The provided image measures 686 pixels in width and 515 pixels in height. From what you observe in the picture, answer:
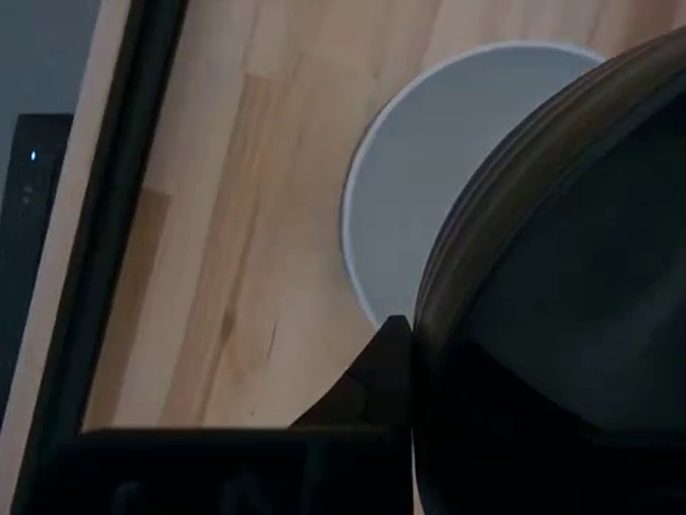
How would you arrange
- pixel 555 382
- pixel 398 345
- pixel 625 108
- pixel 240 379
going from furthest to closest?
pixel 240 379 > pixel 555 382 > pixel 398 345 > pixel 625 108

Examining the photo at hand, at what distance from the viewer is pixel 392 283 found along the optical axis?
0.883ft

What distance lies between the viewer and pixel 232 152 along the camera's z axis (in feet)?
0.877

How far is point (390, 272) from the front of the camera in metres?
0.269

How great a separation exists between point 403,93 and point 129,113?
0.488ft

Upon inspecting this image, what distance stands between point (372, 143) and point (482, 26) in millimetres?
97

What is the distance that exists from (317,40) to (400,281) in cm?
14.4

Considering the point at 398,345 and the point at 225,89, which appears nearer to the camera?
the point at 398,345

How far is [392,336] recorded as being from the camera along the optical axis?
9.1 cm

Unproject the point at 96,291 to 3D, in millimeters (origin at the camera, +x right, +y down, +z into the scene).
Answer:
(-133, 18, 260)

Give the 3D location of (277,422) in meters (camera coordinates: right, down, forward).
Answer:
(-0.040, 0.103, 0.292)

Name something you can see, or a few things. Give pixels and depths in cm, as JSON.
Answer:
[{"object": "white bowl", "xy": [419, 172], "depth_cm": 26.5}, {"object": "dark rail", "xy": [135, 172], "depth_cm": 26.0}]

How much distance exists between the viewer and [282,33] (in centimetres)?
26.0

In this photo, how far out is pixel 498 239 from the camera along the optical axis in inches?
2.92

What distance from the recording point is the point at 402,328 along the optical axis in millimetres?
96

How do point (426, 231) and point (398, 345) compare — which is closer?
point (398, 345)

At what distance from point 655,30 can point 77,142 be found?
1.135ft

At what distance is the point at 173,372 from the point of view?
0.283m
